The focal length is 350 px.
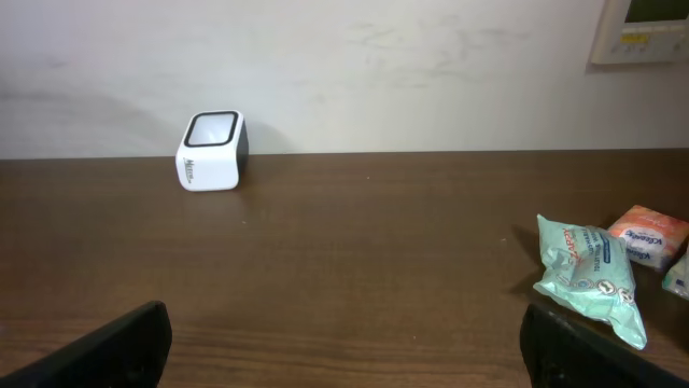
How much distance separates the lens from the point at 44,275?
0.382m

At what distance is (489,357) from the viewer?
27.1cm

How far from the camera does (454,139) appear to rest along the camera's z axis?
0.617 metres

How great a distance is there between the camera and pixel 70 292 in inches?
14.03

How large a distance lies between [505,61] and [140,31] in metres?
0.589

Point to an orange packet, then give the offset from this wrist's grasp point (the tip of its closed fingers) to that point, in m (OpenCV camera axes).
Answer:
(648, 236), offset (0.307, 0.009, 0.251)

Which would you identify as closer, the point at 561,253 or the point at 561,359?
the point at 561,359

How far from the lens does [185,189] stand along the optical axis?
0.542m

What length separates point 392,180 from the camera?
53.6 centimetres

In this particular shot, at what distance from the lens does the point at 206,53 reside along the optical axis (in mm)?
572

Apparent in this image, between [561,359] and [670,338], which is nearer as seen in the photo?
[561,359]

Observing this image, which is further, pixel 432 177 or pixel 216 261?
pixel 432 177

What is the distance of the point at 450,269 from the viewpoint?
14.14 inches

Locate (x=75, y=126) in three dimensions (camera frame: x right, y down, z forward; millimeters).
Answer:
(-499, -124, 650)

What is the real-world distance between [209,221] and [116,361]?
1.340ft

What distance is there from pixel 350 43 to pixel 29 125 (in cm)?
62.2

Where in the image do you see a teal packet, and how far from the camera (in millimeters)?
(591,279), 286 millimeters

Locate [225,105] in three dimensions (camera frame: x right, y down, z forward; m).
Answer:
(-0.203, -0.154, 0.612)

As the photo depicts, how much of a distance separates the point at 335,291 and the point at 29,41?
66.8cm
